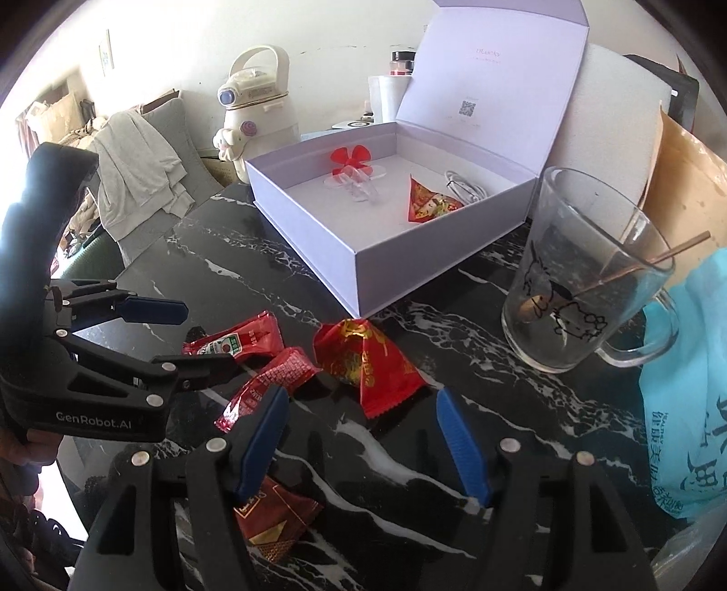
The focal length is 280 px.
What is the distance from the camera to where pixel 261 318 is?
0.184 meters

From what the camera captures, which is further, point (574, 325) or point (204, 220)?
point (204, 220)

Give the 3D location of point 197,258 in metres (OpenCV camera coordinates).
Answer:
(-0.170, -0.058, 0.249)

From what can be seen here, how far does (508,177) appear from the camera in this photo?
244 millimetres

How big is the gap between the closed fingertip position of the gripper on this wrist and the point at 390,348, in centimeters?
2.8

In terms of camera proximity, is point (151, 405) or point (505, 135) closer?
point (151, 405)

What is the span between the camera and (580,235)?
0.086 meters

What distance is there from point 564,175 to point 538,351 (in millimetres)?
106

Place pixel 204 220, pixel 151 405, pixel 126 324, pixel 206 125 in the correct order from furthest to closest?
1. pixel 206 125
2. pixel 204 220
3. pixel 126 324
4. pixel 151 405

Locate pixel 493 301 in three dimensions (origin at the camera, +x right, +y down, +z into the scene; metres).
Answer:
(0.101, -0.011, 0.197)

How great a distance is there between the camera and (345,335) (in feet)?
0.463

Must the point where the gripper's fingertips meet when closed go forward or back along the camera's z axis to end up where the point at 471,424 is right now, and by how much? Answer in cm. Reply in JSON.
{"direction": "back", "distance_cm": 4.3}

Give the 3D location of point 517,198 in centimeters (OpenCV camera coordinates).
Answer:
(14.3, -10.7, 21.3)

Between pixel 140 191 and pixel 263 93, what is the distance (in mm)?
696

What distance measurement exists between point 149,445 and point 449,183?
34.4cm

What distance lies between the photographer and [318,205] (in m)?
0.282

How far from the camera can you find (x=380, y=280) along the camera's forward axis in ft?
0.569

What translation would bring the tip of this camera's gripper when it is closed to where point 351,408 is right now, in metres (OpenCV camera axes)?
(-0.007, 0.017, 0.025)

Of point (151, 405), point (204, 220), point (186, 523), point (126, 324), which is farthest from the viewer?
point (204, 220)

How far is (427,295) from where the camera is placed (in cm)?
20.3

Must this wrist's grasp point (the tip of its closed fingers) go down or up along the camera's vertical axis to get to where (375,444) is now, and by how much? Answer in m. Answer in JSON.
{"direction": "down", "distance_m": 0.034}

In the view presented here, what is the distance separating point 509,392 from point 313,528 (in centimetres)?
13.9

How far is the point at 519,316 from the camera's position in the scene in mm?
150

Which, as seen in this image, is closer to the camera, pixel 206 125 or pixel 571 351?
pixel 571 351

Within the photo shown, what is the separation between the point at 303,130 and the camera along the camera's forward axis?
62.9 cm

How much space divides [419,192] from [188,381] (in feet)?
0.792

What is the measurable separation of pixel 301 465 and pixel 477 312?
15.5cm
